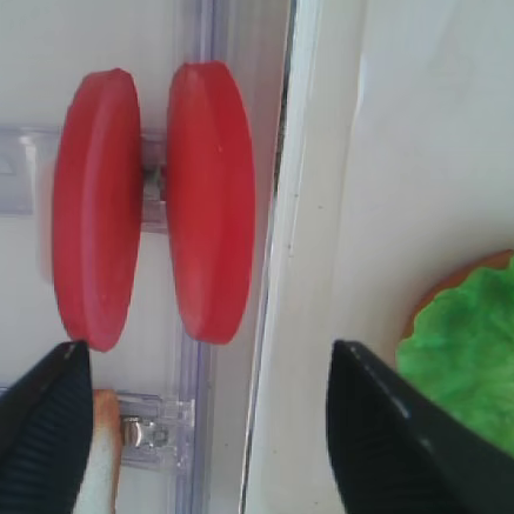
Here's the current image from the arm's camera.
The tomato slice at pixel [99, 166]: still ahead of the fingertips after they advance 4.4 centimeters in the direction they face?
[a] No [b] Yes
a
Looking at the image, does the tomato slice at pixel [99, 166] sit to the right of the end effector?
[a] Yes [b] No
b
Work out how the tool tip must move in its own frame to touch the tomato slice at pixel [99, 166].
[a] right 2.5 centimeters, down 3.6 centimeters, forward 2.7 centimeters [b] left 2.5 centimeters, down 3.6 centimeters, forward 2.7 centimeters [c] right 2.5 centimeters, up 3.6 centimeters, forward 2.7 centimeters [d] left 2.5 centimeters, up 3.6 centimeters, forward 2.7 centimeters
d
